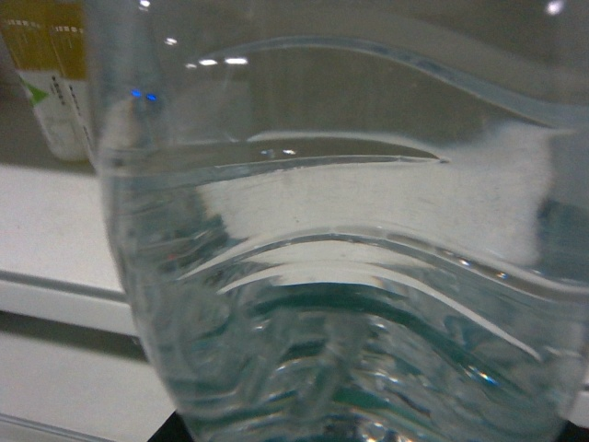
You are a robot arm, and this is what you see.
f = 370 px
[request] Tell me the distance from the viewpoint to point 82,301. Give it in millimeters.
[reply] 266 millimeters.
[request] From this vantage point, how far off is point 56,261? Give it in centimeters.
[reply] 28.1 centimeters.
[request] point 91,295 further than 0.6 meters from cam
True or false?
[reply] False.
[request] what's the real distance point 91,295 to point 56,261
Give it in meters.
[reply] 0.049 meters.
